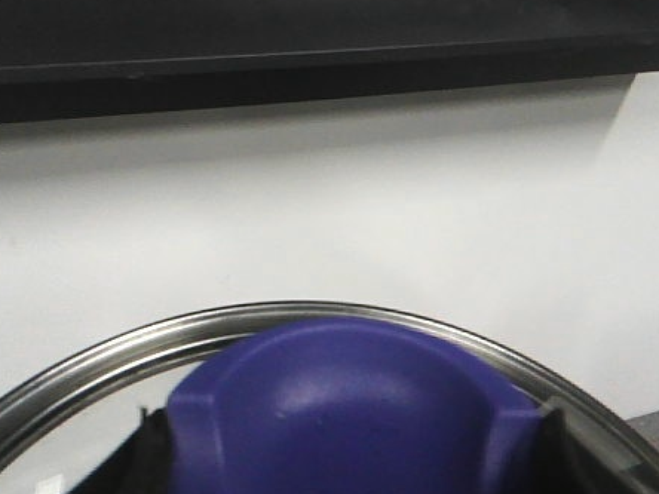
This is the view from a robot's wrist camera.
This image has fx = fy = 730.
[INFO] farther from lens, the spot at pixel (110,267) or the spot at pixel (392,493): the spot at pixel (110,267)
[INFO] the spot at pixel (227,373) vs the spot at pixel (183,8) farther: the spot at pixel (183,8)
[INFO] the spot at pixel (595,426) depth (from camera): 17.0 cm
